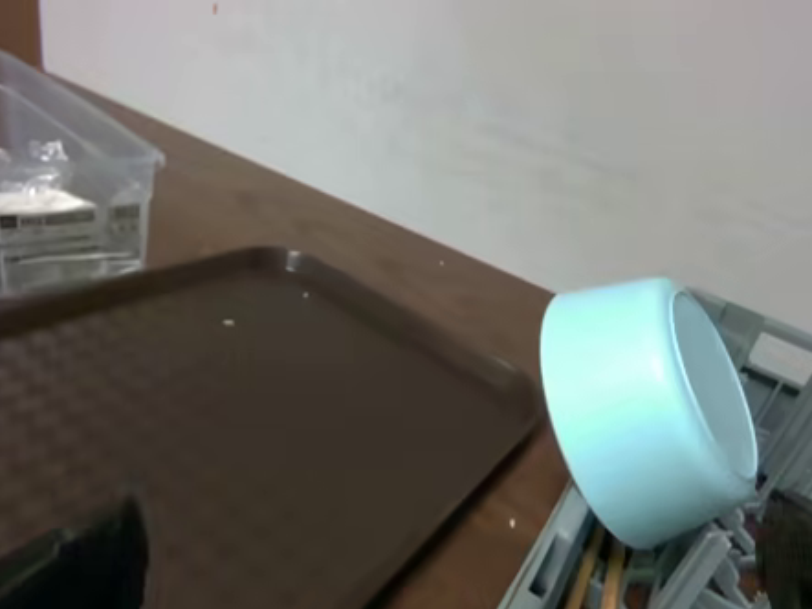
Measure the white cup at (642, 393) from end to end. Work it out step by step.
True size ≈ 10.0 cm
Edge pixels: (607, 286), (687, 528)
Size in the image = sqrt((687 - 607)^2 + (528 - 286)^2) = 255 px
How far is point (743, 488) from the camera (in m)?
0.221
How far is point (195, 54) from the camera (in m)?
0.766
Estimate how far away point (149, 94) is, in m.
0.827
